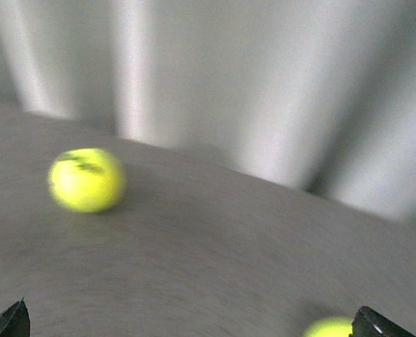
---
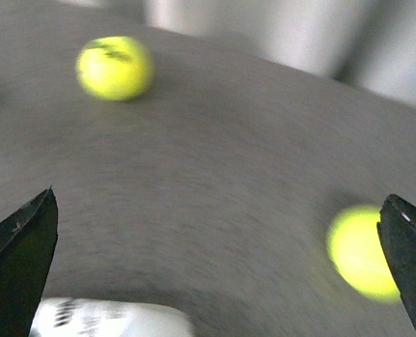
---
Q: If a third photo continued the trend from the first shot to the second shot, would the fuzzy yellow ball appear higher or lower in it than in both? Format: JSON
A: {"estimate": "higher"}
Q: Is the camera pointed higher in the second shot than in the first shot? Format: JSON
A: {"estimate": "no"}
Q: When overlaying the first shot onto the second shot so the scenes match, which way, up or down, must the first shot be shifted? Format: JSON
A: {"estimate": "up"}
